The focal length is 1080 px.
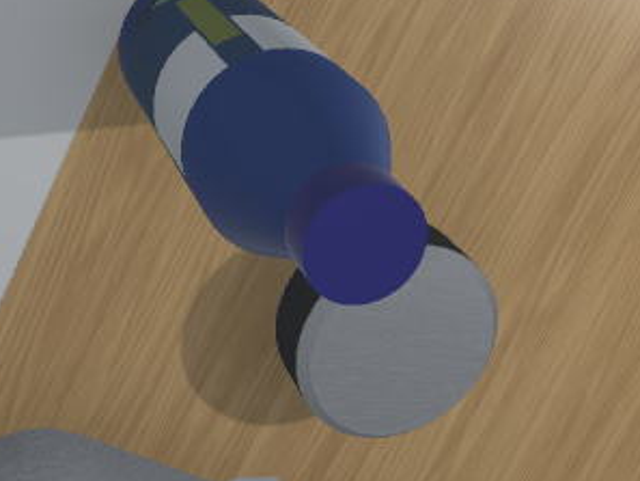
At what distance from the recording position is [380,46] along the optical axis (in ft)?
1.311

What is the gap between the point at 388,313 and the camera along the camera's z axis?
0.410 meters

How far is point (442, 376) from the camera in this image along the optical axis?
432 mm

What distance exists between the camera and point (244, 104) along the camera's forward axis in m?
0.264

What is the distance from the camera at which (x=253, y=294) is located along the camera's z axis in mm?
427

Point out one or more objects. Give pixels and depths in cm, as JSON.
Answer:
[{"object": "can", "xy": [391, 346], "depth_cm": 41.7}, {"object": "bottle", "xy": [272, 136], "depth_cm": 25.7}]
